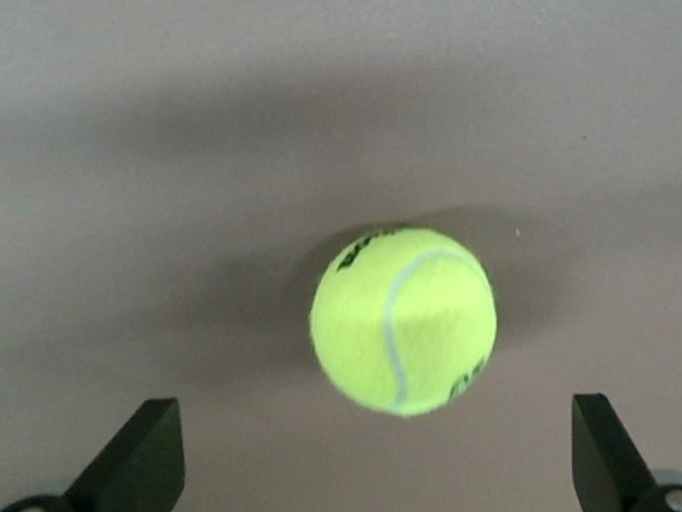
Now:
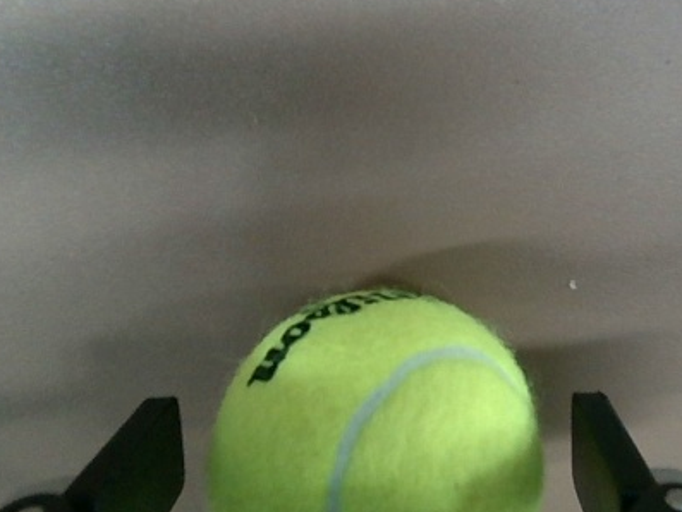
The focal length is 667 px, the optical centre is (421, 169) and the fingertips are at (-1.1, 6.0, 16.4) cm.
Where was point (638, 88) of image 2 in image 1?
[554, 115]
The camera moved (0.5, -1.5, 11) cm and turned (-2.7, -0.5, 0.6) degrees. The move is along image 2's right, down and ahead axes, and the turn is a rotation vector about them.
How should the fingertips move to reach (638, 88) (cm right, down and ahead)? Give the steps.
Match in image 1: (554, 115)
Lens distortion: small
Corrected for the turn = (554, 115) rotated by (2.7, 0.5, -0.6) degrees = (560, 82)
Parallax in x = 560 − 638 = -78 px
Pixels from centre = 560 − 421 = 139 px
Depth = (focal length × move right − pixels from centre × move ahead) ÷ parallax = (667 × 0.5 − 139 × 11) ÷ (-78) = (333.5 − 1529) ÷ (-78) = -1195.5 ÷ (-78) = 15.3 cm
Right of the camera = (x − centre x) × depth ÷ focal length = (638 − 421) × 15.3 ÷ 667 = 5.0 cm
Down from the camera = (y − centre y) × depth ÷ focal length = (88 − 169) × 15.3 ÷ 667 = -1.9 cm
Offset = (right, down, depth) − fingertips = (5.0, -1.9, 15.3) − (-1.1, 6.0, 16.4) = (6.1, -7.9, -1.1) cm
Between the fingers? no
